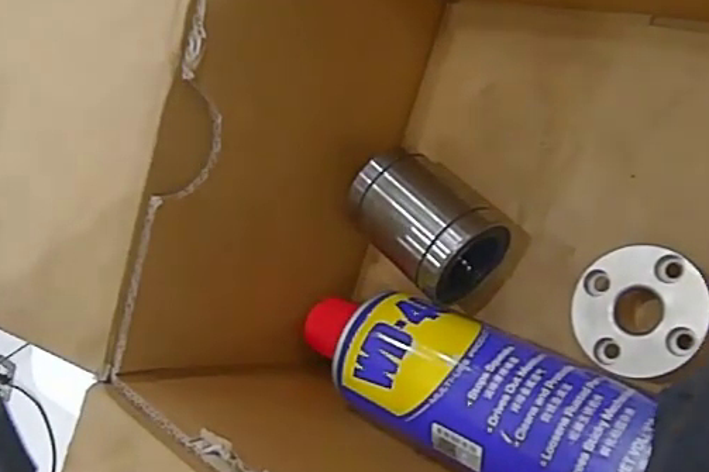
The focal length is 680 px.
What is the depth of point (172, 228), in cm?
29.4
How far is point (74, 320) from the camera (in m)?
0.313
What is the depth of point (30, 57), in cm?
31.4
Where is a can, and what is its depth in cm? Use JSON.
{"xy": [482, 405], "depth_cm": 28.0}
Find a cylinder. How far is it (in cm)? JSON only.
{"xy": [432, 234], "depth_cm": 31.2}
